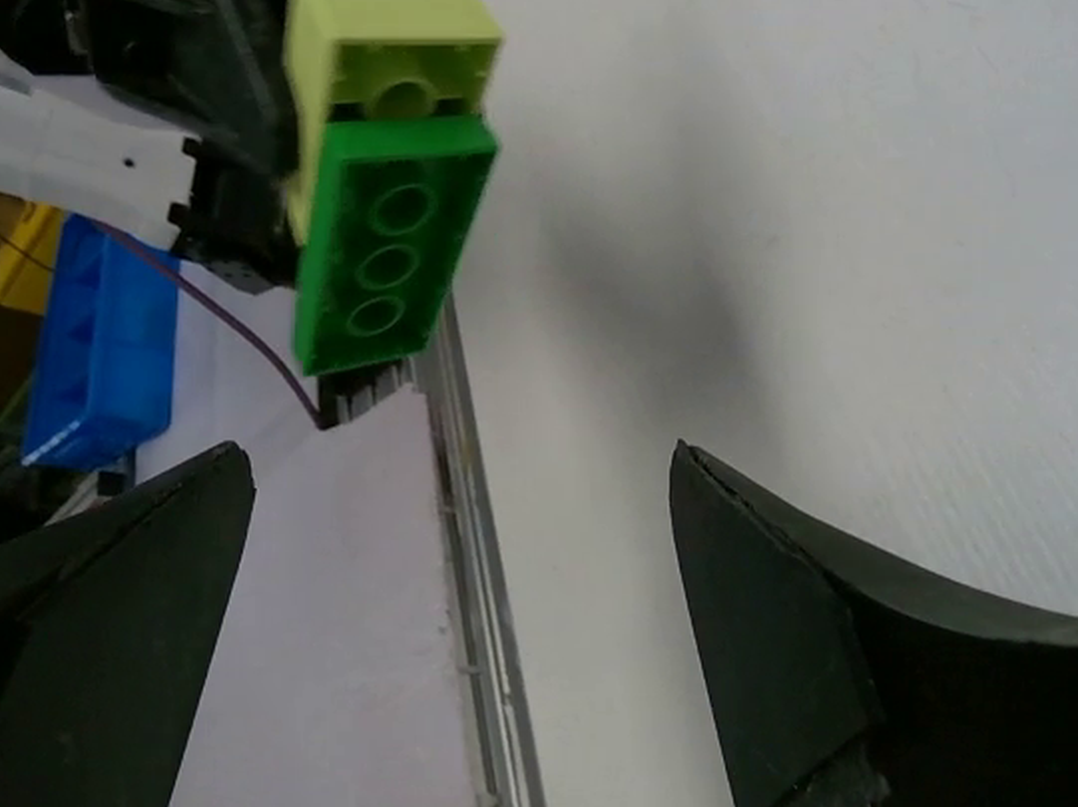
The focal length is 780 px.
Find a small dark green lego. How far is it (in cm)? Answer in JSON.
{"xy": [403, 180], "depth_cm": 13.5}
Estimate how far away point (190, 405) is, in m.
0.805
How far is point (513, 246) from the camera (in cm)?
49.2
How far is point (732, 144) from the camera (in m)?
0.385
